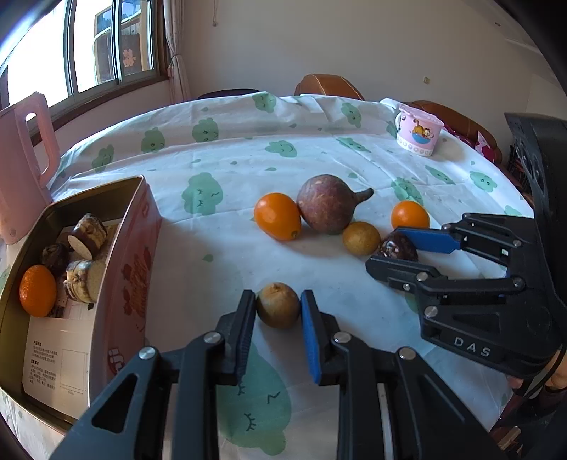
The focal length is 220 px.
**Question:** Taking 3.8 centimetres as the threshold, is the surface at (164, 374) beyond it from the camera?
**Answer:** Yes.

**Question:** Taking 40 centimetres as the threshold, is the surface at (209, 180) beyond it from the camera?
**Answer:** No.

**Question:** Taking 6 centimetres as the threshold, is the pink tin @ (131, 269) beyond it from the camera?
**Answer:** Yes.

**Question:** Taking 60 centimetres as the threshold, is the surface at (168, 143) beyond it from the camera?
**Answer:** No.

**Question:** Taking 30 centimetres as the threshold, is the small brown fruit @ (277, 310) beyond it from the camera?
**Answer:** No.

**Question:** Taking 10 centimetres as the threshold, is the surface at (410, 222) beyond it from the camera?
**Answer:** Yes.

